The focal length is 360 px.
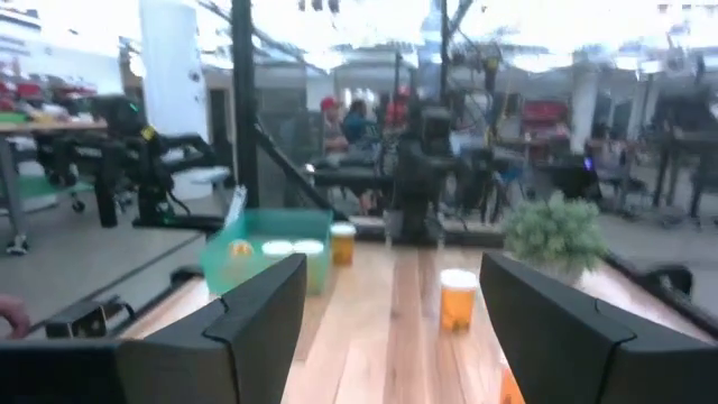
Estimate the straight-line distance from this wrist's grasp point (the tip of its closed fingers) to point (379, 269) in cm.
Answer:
53.7

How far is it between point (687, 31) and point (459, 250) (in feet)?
15.71

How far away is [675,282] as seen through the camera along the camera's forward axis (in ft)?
1.91

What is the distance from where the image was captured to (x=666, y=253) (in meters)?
2.88

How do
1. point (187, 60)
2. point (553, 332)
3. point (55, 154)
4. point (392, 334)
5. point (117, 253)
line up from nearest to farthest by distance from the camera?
point (553, 332)
point (392, 334)
point (55, 154)
point (117, 253)
point (187, 60)

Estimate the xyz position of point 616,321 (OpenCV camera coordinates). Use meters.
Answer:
(0.045, 0.021, 0.063)

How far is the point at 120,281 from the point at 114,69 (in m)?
2.94

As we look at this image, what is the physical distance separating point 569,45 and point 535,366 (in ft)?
16.40

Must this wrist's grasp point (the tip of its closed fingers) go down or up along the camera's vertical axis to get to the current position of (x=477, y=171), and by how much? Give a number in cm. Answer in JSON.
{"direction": "up", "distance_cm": 7.4}

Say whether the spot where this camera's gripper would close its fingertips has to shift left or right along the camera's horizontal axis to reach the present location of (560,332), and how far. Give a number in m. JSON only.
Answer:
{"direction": "right", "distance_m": 0.028}

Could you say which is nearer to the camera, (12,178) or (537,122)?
(12,178)

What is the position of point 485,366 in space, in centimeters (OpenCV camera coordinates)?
(13.7, 17.8, 39.4)

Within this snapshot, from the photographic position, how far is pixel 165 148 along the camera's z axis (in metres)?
0.83

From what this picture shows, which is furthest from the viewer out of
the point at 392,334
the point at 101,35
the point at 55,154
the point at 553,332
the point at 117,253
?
the point at 101,35

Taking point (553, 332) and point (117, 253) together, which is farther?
point (117, 253)

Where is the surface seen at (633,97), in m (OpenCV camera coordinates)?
(2.959, -1.159, 3.879)

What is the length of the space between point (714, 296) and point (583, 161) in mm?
2171

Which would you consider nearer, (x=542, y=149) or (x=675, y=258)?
(x=675, y=258)

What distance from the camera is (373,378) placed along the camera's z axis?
370 mm

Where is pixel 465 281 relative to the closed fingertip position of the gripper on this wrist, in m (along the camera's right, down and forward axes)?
(0.119, 0.077, 0.339)

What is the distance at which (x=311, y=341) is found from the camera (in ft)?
1.41

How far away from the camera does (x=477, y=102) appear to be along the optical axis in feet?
5.13

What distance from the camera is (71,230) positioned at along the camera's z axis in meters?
3.04

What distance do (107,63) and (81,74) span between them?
0.915ft

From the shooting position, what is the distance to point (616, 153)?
3989 millimetres

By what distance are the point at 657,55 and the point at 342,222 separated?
4.73 metres

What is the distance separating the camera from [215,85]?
3720 mm
